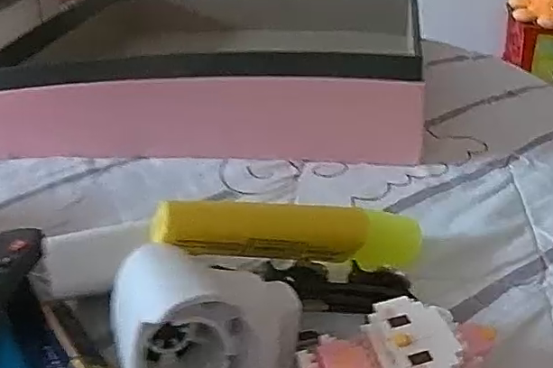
How much is the width of the yellow marker @ (208, 228)?
1.9 centimeters.
Can you measure the yellow marker @ (208, 228) to the pink box @ (218, 66)?
[A] 5.5 centimeters [B] 8.3 centimeters [C] 18.5 centimeters [D] 12.4 centimeters
[D] 12.4 centimeters
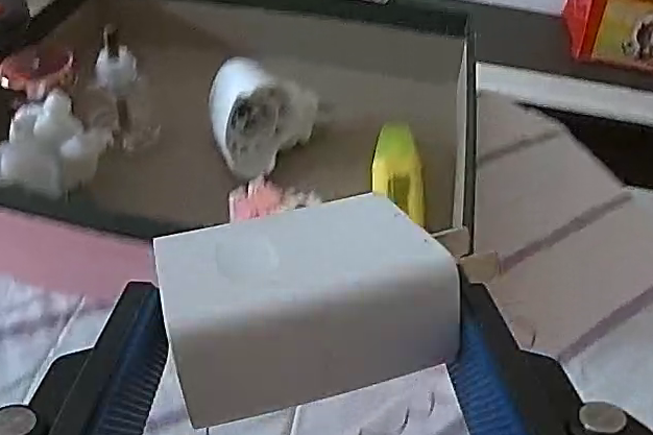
How much is the width of the white charger block?
[A] 2.3 centimeters [B] 1.1 centimeters [C] 4.7 centimeters
[C] 4.7 centimeters
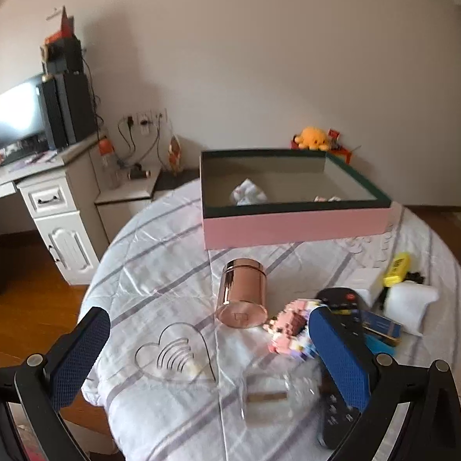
How much is the width of the rose-gold can?
[A] 8.9 centimeters [B] 4.2 centimeters
[B] 4.2 centimeters
